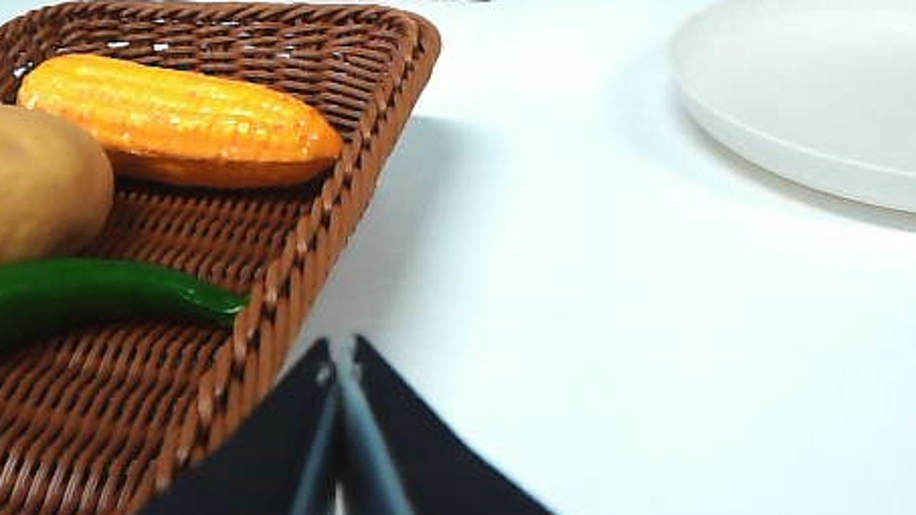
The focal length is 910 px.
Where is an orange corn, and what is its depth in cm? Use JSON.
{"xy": [170, 126], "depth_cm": 34.0}
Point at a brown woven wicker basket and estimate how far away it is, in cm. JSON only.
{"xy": [79, 425], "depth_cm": 25.6}
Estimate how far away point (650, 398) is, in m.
0.269
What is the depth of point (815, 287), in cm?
30.6
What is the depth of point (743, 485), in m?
0.240
